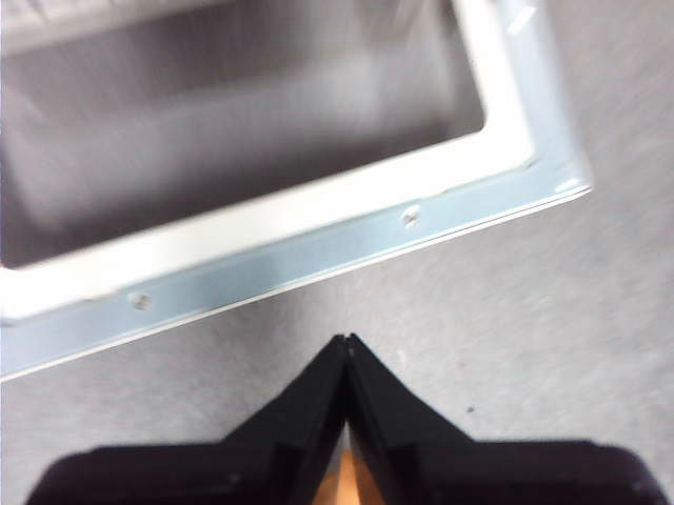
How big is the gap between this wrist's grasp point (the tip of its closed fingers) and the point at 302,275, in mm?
97

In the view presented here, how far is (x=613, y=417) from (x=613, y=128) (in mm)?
172

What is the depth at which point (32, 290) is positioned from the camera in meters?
0.204

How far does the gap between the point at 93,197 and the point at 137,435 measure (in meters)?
0.127

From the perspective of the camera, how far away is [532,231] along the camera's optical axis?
0.919 ft

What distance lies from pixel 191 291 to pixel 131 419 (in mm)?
94

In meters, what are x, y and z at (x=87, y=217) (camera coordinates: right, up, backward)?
(-0.133, 0.019, -0.250)

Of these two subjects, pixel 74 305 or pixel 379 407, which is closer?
pixel 379 407

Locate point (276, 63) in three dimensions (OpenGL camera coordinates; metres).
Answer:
(-0.037, 0.103, -0.260)

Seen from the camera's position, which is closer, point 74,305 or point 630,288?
point 74,305

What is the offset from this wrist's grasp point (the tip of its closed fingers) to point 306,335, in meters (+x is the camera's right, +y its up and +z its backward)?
(-0.022, -0.016, -0.142)

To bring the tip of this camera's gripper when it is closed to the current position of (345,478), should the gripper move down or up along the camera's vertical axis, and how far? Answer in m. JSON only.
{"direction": "down", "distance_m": 0.084}

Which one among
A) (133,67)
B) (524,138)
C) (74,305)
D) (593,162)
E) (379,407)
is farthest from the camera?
(593,162)

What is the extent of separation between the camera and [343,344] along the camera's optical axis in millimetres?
122

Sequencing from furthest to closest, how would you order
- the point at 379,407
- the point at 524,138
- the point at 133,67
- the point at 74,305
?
the point at 133,67
the point at 524,138
the point at 74,305
the point at 379,407

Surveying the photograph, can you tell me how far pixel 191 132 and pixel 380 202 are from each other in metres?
0.112

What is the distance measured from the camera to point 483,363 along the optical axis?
0.278 m

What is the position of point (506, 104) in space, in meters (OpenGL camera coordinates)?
(0.077, 0.071, -0.229)

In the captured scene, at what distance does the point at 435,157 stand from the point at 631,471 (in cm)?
18.8

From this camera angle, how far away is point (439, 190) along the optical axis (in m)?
0.225

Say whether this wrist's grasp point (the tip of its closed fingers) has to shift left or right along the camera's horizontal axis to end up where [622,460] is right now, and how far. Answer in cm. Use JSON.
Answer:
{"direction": "right", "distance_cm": 3.0}

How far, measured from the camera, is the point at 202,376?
258mm

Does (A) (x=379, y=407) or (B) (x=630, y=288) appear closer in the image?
(A) (x=379, y=407)

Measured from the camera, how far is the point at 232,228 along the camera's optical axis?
21.5cm

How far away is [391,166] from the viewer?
22.5 cm

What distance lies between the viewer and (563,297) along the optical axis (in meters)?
0.283

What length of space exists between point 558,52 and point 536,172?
99mm
